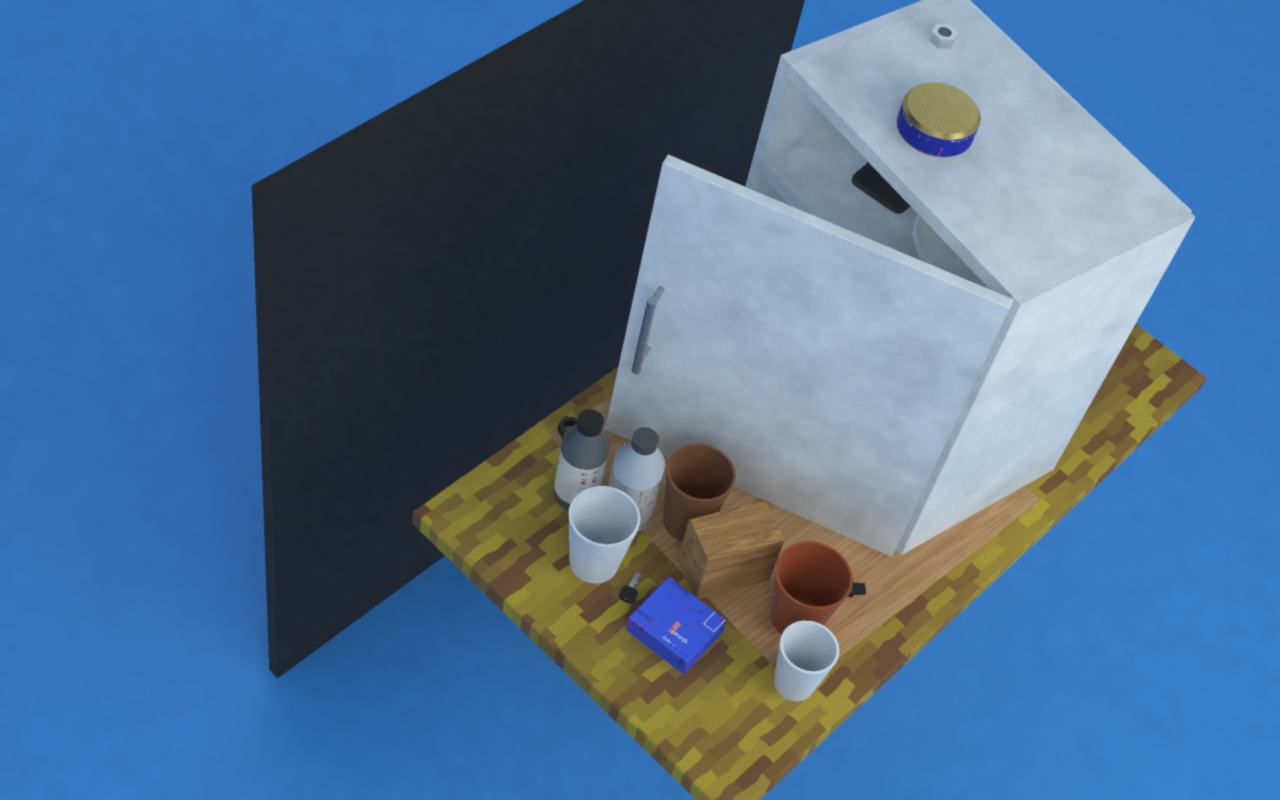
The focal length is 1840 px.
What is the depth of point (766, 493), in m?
2.218
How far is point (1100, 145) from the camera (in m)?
1.999
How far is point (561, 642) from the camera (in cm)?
207.5
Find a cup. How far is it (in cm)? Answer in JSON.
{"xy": [809, 584], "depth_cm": 213.7}
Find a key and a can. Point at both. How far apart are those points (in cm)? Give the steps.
Key: pixel (630, 590), depth ≈ 212.5 cm
Can: pixel (938, 119), depth ≈ 193.5 cm
Offset across the image ≈ 61.0 cm
Depth offset = 212.5 - 193.5 = 19.0 cm
Distance = √(offset across the image² + depth offset²) = √(61.0² + 19.0²) = 63.9 cm
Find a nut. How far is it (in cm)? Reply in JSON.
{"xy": [943, 36], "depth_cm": 204.9}
